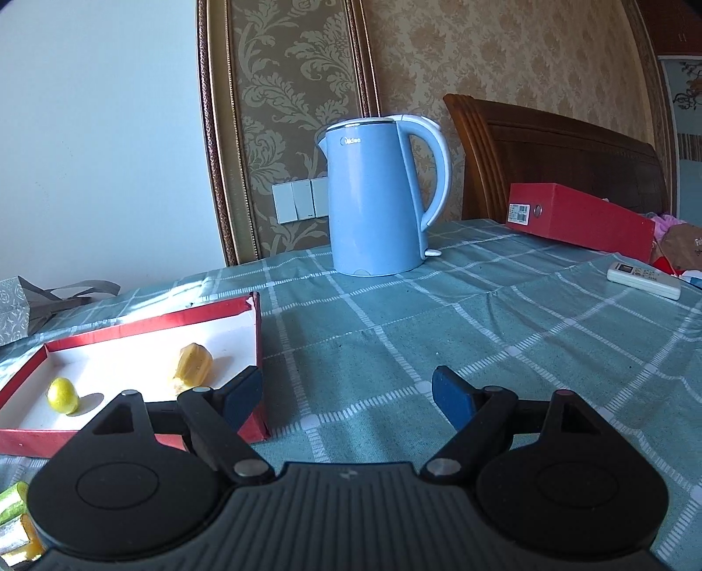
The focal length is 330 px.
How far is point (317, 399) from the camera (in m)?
0.238
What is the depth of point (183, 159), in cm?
64.4
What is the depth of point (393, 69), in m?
0.743
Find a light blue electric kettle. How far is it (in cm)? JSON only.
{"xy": [377, 198], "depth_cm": 45.6}
